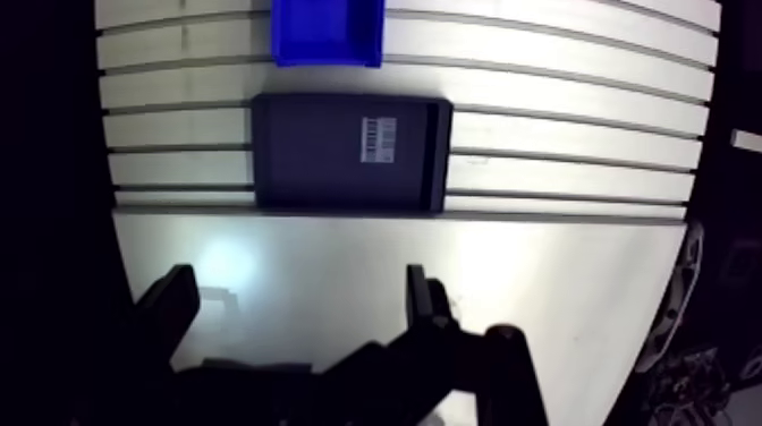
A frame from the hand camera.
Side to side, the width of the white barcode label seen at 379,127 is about 3.6 cm.
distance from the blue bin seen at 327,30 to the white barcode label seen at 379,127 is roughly 12.0 cm
